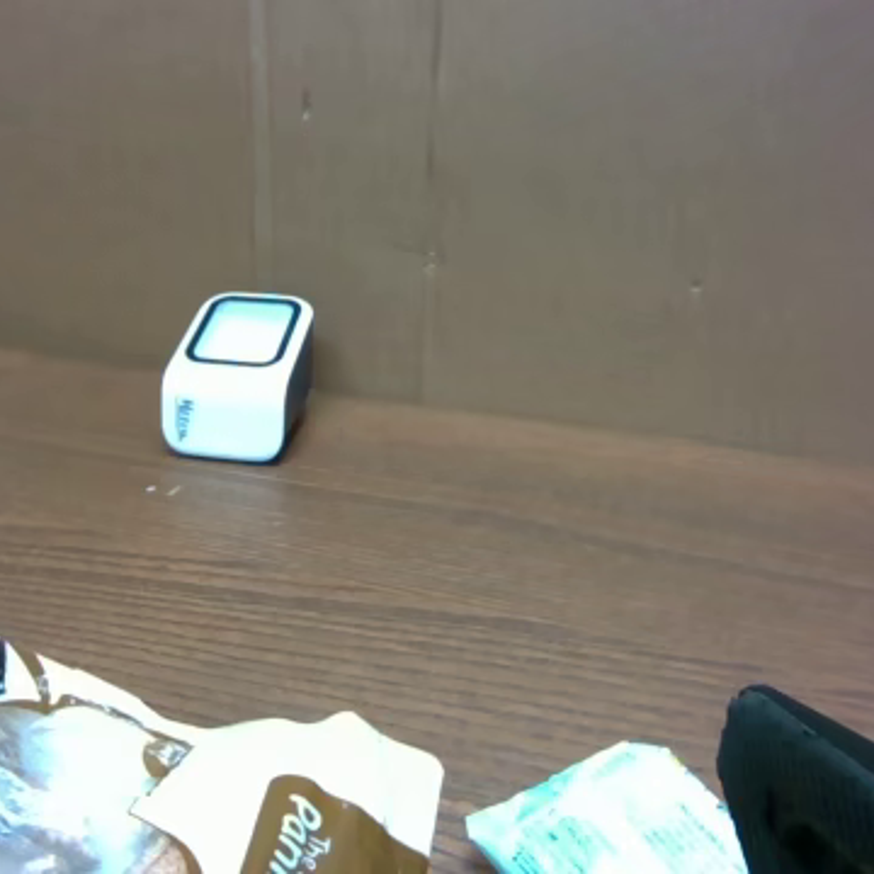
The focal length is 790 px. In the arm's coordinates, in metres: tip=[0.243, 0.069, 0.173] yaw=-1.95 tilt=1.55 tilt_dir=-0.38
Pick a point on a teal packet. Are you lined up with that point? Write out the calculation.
Teal packet: pixel (622, 814)
Spot straight below the gripper: below the picture
Error right in the picture ≈ 0.092 m
Error up in the picture ≈ 0.111 m
Picture right, in the arm's axes = (cos(yaw), sin(yaw)) = (cos(-1.95), sin(-1.95)) = (-0.370, -0.929)
Picture up, in the arm's axes = (-sin(yaw), cos(yaw)) = (0.929, -0.370)
Move = error right × picture right + error up × picture up = 0.092 × (-0.370, -0.929) + 0.111 × (0.929, -0.370) = (0.069, -0.127) m
Target = tip + move = (0.243, 0.069) + (0.069, -0.127) = (0.312, -0.058) m
Length of the move = √(0.069² + (-0.127)²) = 0.145 m
Lined up (within 0.02 m)? 0.145 ≥ 0.02, so no
